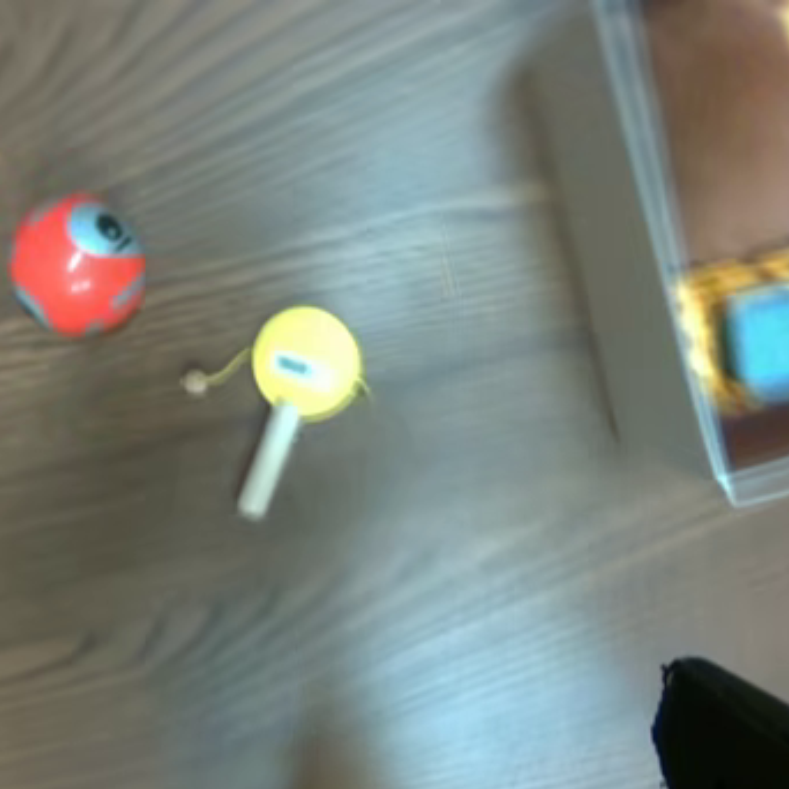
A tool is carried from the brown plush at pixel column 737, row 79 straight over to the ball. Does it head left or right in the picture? Left
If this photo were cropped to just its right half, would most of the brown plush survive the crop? Yes
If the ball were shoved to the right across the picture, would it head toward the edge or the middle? The middle
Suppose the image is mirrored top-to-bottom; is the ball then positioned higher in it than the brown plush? Yes
